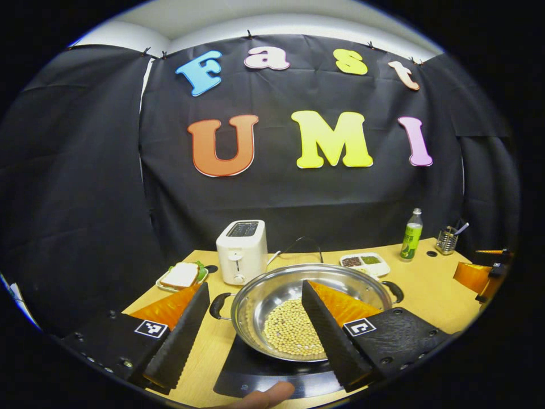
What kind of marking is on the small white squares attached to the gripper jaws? Black-and-white fiducial-style patterns
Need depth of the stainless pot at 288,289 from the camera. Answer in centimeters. 34.2cm
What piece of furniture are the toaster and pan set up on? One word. Table
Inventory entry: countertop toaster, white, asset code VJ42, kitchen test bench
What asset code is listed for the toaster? The toaster's asset code is VJ42.
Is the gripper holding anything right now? No, the jaws are open with nothing gripped between them.
